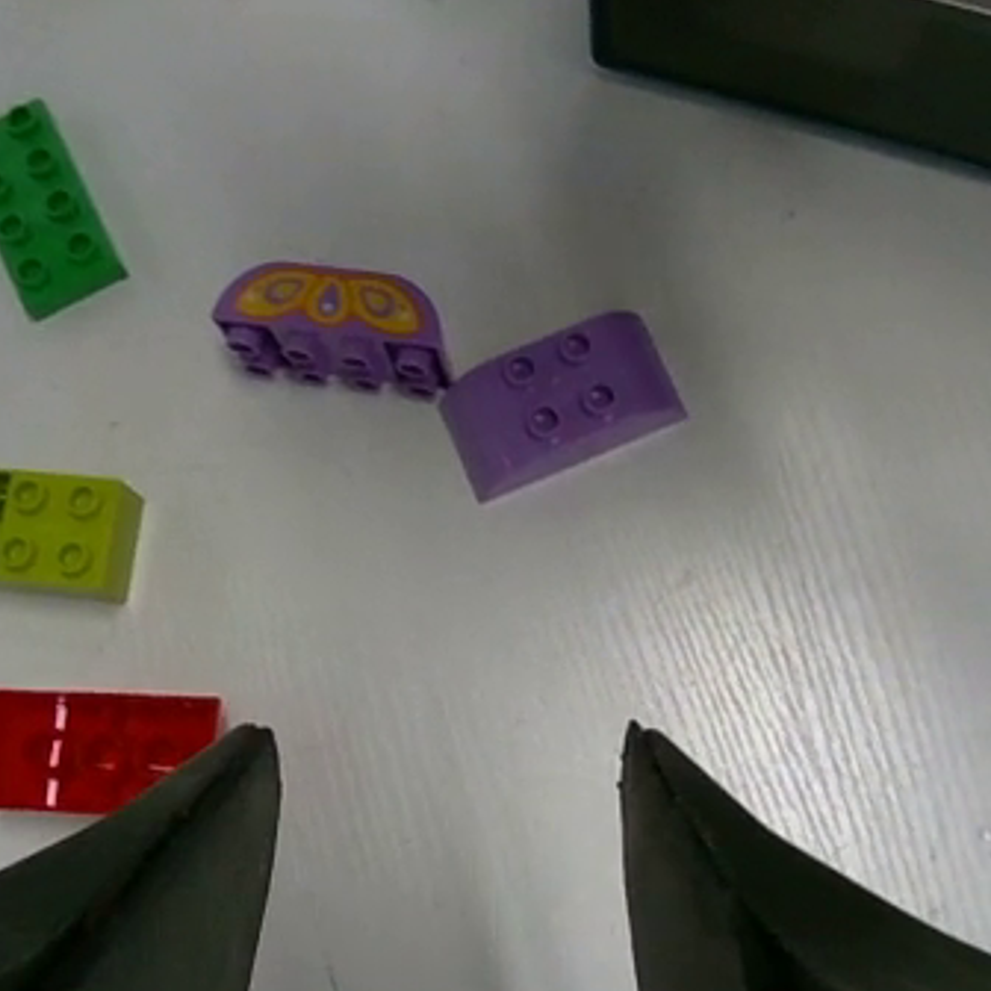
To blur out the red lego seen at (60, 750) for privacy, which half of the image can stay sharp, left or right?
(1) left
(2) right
2

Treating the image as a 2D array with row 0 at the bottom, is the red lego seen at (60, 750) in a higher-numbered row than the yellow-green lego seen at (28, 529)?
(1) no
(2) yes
1

